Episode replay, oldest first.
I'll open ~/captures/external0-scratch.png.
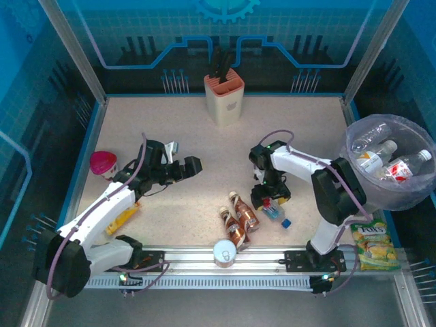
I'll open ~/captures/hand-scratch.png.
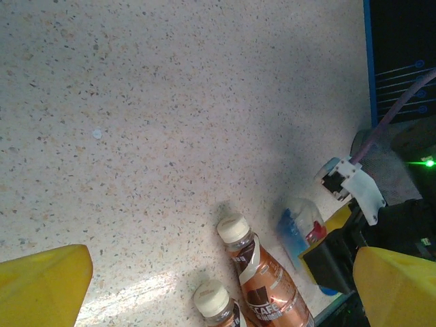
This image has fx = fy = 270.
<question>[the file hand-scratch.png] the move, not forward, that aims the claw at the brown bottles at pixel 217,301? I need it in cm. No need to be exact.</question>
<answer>left by 0cm / down by 16cm</answer>
